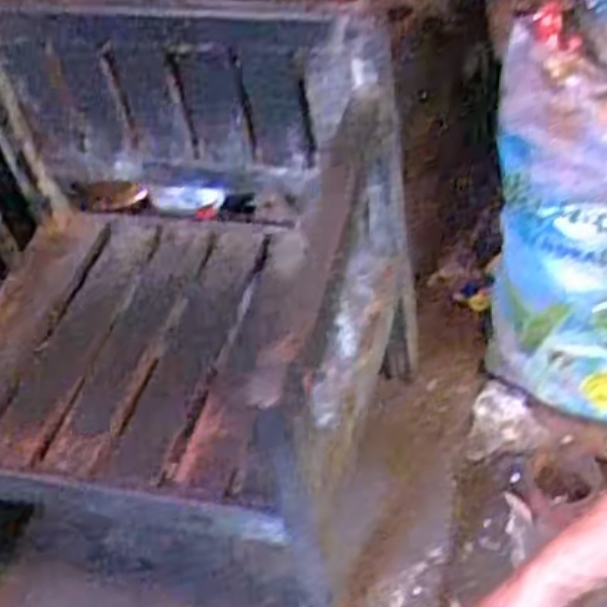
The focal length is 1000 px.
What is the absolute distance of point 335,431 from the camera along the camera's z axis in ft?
4.39

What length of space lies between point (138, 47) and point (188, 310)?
0.43 metres

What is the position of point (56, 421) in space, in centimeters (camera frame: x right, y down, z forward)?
(-37.3, 17.9, 151.7)

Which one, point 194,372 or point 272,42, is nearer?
point 272,42

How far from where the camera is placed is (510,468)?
5.776ft

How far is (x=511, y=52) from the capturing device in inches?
57.31

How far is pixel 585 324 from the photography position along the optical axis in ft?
5.24

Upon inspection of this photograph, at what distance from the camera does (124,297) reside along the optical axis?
1.67 metres

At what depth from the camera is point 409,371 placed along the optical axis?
5.739ft

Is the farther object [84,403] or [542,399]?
[542,399]

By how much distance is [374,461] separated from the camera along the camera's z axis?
65.89 inches

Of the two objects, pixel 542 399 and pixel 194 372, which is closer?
pixel 194 372

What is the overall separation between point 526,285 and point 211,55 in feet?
2.04

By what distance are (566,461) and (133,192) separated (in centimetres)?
91.7

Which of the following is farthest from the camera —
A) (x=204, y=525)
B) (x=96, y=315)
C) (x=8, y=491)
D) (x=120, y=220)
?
(x=120, y=220)

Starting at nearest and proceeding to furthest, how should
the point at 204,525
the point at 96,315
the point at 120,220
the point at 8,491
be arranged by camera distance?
the point at 204,525
the point at 8,491
the point at 96,315
the point at 120,220

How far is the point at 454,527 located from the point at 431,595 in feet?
0.47

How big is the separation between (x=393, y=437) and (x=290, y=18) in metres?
0.74

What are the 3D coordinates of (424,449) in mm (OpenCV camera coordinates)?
(212, 256, 1732)

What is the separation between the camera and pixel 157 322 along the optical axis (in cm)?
164.5

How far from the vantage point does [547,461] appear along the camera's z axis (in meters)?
1.76

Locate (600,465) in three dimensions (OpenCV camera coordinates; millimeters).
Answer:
(523, 286, 1734)

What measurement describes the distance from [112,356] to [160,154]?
0.33 metres
